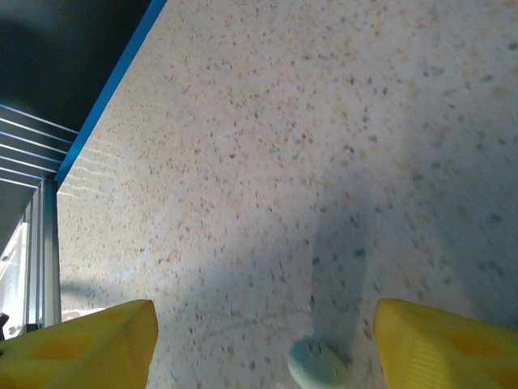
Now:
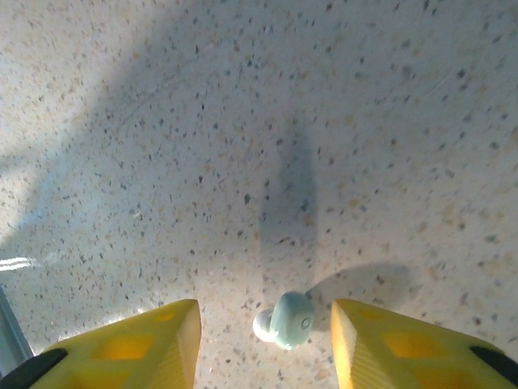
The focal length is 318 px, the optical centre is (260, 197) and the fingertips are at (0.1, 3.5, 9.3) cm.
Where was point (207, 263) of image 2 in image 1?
out of view
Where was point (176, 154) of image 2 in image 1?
out of view
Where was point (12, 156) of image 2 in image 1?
[106, 292]
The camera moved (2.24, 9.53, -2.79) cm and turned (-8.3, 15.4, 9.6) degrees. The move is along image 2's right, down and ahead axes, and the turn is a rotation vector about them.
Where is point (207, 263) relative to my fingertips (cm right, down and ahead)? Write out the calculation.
Match in image 1: out of view, so can't triangulate
Estimated depth ≈ 15.1 cm
Right of the camera = (x − centre x) × depth / focal length = (207 − 260) × 15.1 / 318 = -2.5 cm
Down from the camera = (y − centre y) × depth / focal length = (263 − 197) × 15.1 / 318 = 3.1 cm
From the fingertips = (right, down, depth) − fingertips = (-2.5, 3.1, 15.1) − (0.1, 3.5, 9.3) = (-2.6, -0.4, 5.8) cm
Is that point where the fingertips would close? no
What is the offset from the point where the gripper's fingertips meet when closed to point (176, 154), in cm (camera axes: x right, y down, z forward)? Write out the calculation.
Match in image 1: out of view, so can't triangulate
Estimated depth ≈ 16.2 cm
Right of the camera = (x − centre x) × depth / focal length = (176 − 260) × 16.2 / 318 = -4.3 cm
Down from the camera = (y − centre y) × depth / focal length = (154 − 197) × 16.2 / 318 = -2.2 cm
From the fingertips = (right, down, depth) − fingertips = (-4.3, -2.2, 16.2) − (0.1, 3.5, 9.3) = (-4.4, -5.7, 6.9) cm
Is that point where the fingertips would close? no
